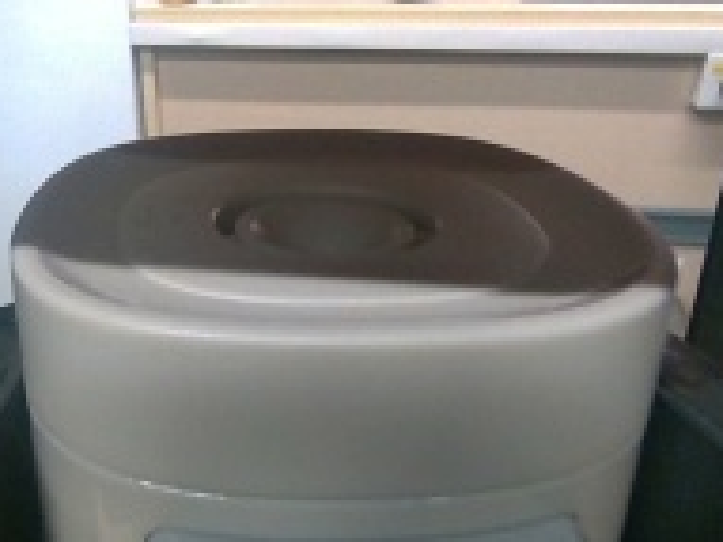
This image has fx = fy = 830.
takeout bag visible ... No
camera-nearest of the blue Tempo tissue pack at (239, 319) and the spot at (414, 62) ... Blue Tempo tissue pack not found
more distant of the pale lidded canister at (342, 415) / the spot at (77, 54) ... The spot at (77, 54)
